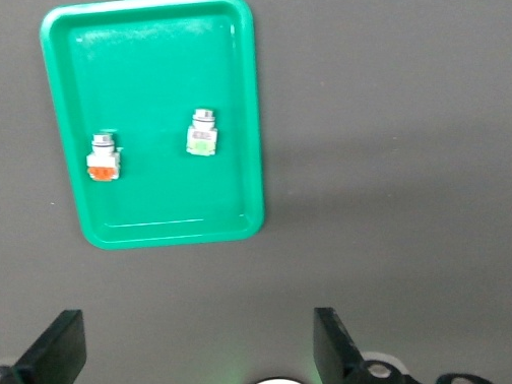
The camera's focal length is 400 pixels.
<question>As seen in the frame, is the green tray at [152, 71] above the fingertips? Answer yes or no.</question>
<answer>Yes.</answer>
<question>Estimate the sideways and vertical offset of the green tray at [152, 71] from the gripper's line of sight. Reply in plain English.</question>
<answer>8.8 cm to the left and 18.4 cm up to line up with the green tray at [152, 71].</answer>
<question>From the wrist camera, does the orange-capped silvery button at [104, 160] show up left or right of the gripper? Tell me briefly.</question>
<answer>From what I can see, left.</answer>
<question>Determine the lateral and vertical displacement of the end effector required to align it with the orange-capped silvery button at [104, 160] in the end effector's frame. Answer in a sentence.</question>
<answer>In the tool frame, pointing the fingers straight at the orange-capped silvery button at [104, 160] calls for a shift of 15.7 cm to the left and 6.5 cm up.</answer>
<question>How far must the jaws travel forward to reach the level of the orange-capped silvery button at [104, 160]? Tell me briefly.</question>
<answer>Roughly 38.4 cm.</answer>
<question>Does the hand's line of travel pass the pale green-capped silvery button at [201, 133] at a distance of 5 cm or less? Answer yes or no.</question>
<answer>no</answer>
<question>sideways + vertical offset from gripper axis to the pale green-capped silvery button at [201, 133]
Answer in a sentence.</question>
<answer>The sideways and vertical offset from the gripper's axis to the pale green-capped silvery button at [201, 133] is 2.2 cm to the left and 10.0 cm up.</answer>
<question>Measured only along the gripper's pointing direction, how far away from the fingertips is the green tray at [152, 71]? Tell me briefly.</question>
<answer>38.2 cm more.</answer>
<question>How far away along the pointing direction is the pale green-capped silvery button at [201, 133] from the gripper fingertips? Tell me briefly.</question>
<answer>Looks like 37.2 cm.</answer>
